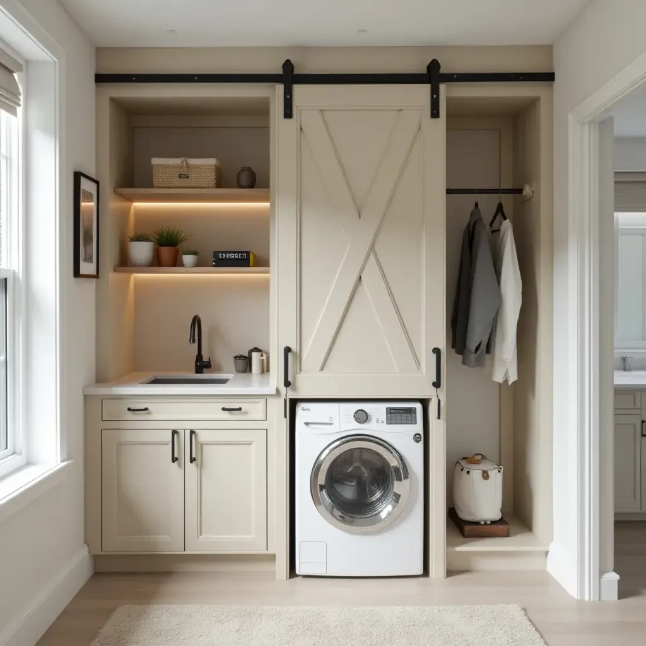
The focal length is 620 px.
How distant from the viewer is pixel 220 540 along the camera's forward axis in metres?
3.10

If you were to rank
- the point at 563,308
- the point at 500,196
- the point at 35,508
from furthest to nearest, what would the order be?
1. the point at 500,196
2. the point at 563,308
3. the point at 35,508

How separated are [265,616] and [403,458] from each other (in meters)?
0.95

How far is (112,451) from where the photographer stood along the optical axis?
3088 mm

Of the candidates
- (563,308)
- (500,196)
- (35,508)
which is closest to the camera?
(35,508)

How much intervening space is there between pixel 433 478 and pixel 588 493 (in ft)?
2.32

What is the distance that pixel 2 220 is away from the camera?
261cm

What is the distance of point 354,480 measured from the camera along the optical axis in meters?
3.11

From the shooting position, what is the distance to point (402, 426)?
3.04 metres

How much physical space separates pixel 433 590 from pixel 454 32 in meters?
2.68

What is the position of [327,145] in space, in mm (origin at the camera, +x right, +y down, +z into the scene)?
(23, -879, 3066)

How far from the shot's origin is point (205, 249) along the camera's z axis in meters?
3.71

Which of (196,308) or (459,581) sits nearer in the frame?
(459,581)

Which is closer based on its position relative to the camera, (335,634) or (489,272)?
(335,634)

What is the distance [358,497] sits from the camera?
3107 millimetres

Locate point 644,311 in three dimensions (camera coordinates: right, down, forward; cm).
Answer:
(234, -8, 452)

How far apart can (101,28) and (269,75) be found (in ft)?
2.69

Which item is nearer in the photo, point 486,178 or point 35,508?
point 35,508

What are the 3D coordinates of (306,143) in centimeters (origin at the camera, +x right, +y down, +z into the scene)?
(-8, -89, 307)

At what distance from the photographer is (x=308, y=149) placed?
10.1ft

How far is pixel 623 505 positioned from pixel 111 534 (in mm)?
3056

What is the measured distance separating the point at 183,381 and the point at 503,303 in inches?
71.4

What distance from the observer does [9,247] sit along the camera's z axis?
8.70ft
